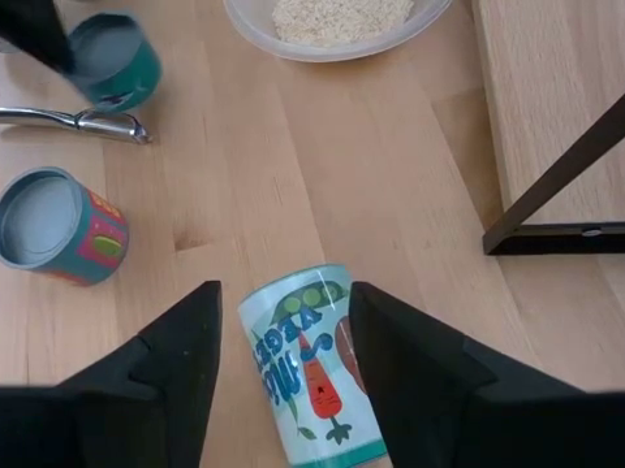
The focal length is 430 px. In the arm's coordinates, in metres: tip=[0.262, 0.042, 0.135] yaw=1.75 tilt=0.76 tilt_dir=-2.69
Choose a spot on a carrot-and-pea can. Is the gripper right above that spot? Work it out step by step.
Carrot-and-pea can: pixel (293, 312)
Going straight down, the gripper lands at: (322, 342)
Offset right in the picture: about -0.013 m
Offset up in the picture: about 0.014 m
Picture right, in the arm's axes = (cos(yaw), sin(yaw)) = (cos(1.75), sin(1.75)) = (-0.178, 0.984)
Picture up, in the arm's axes = (-sin(yaw), cos(yaw)) = (-0.984, -0.178)
Move = offset right * picture right + offset up * picture up = -0.013 * (-0.178, 0.984) + 0.014 * (-0.984, -0.178) = (-0.011, -0.015) m
Target = tip + move = (0.262, 0.042) + (-0.011, -0.015) = (0.251, 0.027) m
Length of the move = sqrt((-0.011)^2 + (-0.015)^2) = 0.019 m
Lined up (within 0.02 m)? 0.019 < 0.02, so yes
